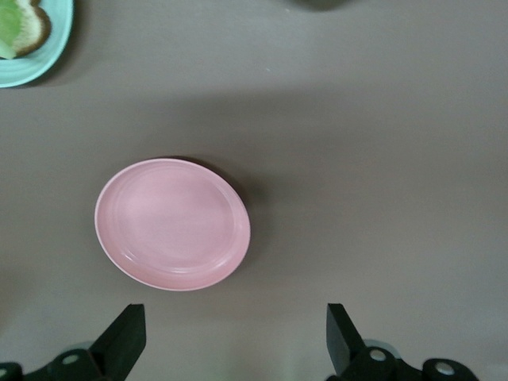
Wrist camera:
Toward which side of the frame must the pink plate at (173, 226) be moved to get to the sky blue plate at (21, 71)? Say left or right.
left
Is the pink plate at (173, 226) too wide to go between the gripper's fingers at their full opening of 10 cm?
Yes.
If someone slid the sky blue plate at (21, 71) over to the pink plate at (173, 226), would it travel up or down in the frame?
down
